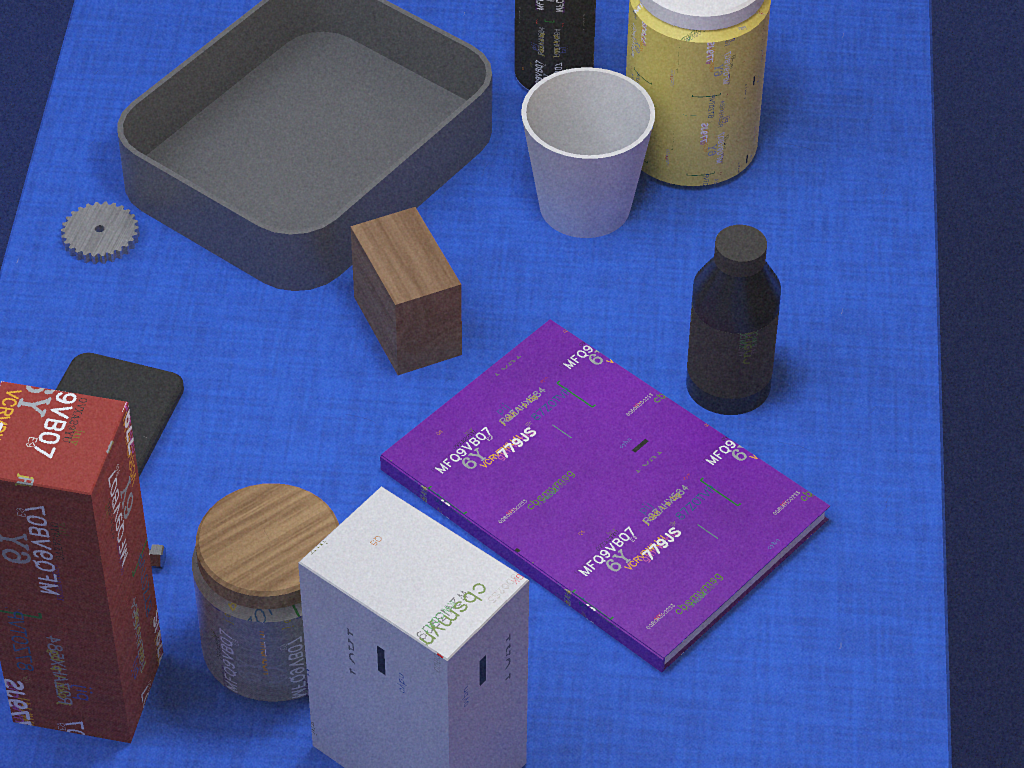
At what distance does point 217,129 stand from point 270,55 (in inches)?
3.10

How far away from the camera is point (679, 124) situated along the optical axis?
183.2cm

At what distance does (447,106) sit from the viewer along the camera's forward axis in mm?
1923

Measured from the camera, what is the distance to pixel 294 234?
177.7 centimetres

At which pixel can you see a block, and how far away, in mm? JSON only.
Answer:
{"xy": [407, 290], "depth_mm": 1728}

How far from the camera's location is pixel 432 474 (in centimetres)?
169.7

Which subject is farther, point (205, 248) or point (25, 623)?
point (205, 248)

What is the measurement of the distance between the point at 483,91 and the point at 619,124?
91mm

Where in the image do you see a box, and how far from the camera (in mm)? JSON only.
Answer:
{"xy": [413, 645], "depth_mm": 1437}

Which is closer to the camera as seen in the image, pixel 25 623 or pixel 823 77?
pixel 25 623

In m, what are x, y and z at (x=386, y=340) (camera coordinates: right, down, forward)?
(-0.076, -0.026, 1.766)

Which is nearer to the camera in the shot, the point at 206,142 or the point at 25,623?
the point at 25,623

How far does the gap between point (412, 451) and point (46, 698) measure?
27.2 cm

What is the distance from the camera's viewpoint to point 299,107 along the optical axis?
1922mm

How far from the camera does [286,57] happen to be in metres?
1.955

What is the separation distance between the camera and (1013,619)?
254.5 centimetres

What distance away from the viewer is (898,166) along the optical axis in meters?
1.892

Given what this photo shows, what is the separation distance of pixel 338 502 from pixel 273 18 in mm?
397

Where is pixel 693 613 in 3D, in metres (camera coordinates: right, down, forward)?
(0.102, 0.129, 1.630)
